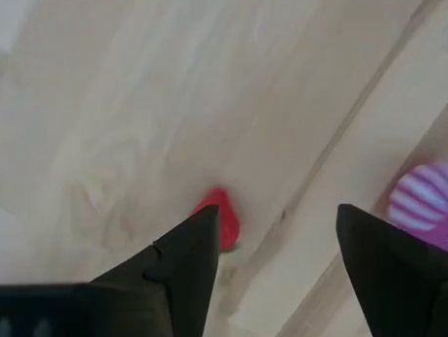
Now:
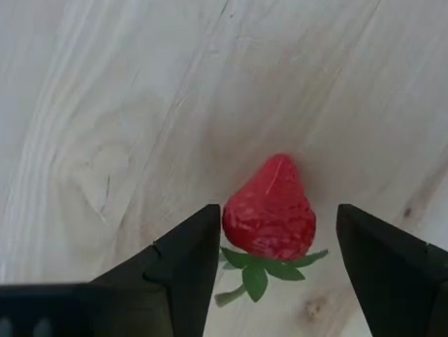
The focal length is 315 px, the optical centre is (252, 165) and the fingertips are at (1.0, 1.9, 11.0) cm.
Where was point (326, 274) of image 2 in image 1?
[236, 253]
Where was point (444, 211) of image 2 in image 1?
[304, 216]
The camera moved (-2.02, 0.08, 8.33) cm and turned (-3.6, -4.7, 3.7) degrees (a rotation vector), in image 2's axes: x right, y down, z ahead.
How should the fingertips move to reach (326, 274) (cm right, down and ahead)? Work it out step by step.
In image 1: (236, 253)
Lens distortion: small
Corrected for the turn = (236, 253) rotated by (3.6, 4.7, -3.7) degrees = (267, 232)
Shift in x = 267 − 326 = -59 px
Pixels from centre = 267 − 252 = 15 px
Depth = (focal length × move right − pixels from centre × move ahead) / shift = (315 × (-2.02) − 15 × 8.33) / (-59) = (-636.3 − 124.95) / (-59) = -761.25 / (-59) = 12.9 cm
Right of the camera = (x − centre x) × depth / focal length = (326 − 252) × 12.9 / 315 = 3.0 cm
Down from the camera = (y − centre y) × depth / focal length = (274 − 165) × 12.9 / 315 = 4.5 cm
From the fingertips = (right, down, depth) − fingertips = (3.0, 4.5, 12.9) − (1.0, 1.9, 11.0) = (2.0, 2.6, 1.9) cm
Between the fingers? no
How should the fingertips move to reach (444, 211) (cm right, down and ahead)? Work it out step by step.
In image 1: (304, 216)
Lens distortion: small
Corrected for the turn = (304, 216) rotated by (3.6, 4.7, -3.7) degrees = (333, 192)
Shift in x = 333 − 444 = -111 px
Pixels from centre = 333 − 252 = 81 px
Depth = (focal length × move right − pixels from centre × move ahead) / shift = (315 × (-2.02) − 81 × 8.33) / (-111) = (-636.3 − 674.73) / (-111) = -1311.03 / (-111) = 11.8 cm
Right of the camera = (x − centre x) × depth / focal length = (444 − 252) × 11.8 / 315 = 7.2 cm
Down from the camera = (y − centre y) × depth / focal length = (211 − 165) × 11.8 / 315 = 1.7 cm
From the fingertips = (right, down, depth) − fingertips = (7.2, 1.7, 11.8) − (1.0, 1.9, 11.0) = (6.2, -0.2, 0.8) cm
Between the fingers? no
